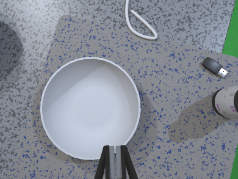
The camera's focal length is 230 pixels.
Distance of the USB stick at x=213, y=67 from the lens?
38.6 centimeters.
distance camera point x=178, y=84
39.7 centimeters.
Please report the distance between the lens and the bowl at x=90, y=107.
40.0 centimeters.
